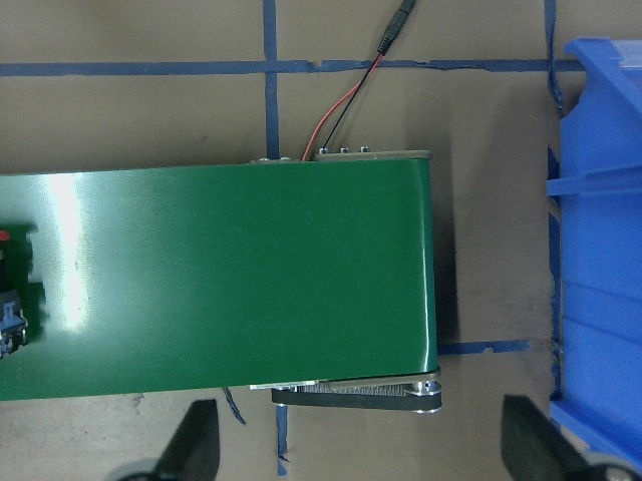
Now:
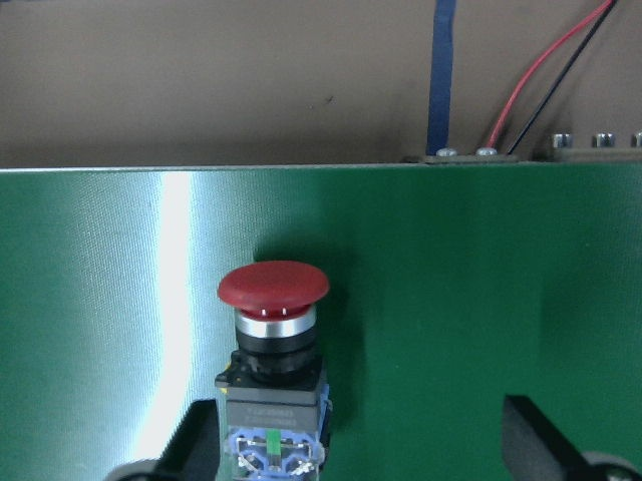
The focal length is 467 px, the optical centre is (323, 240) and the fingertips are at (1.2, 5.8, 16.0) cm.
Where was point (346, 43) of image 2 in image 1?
[213, 105]
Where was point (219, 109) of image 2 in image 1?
[132, 144]
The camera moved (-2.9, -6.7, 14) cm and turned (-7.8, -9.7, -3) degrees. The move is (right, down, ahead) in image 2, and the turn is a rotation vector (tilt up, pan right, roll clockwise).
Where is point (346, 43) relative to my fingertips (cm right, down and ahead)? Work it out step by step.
Same point in image 1: (213, 105)
Lens distortion: small
Without the rotation = (213, 105) rotated by (7.8, 9.7, 3) degrees = (300, 33)
Disparity in x = 300 - 346 = -46 px
Pixels from centre = 300 - 323 = -23 px
Depth = (focal length * move right - pixels from centre * move ahead) / disparity = (467 * (-2.9) - (-23) * 14) / (-46) = (-1354.3 - (-322)) / (-46) = -1032.3 / (-46) = 22.4 cm
Right of the camera = (x - centre x) * depth / focal length = (346 - 323) * 22.4 / 467 = 1.1 cm
Down from the camera = (y - centre y) * depth / focal length = (43 - 240) * 22.4 / 467 = -9.4 cm
From the fingertips = (right, down, depth) - fingertips = (1.1, -9.4, 22.4) - (1.2, 5.8, 16.0) = (-0.1, -15.2, 6.4) cm
Between the fingers? no
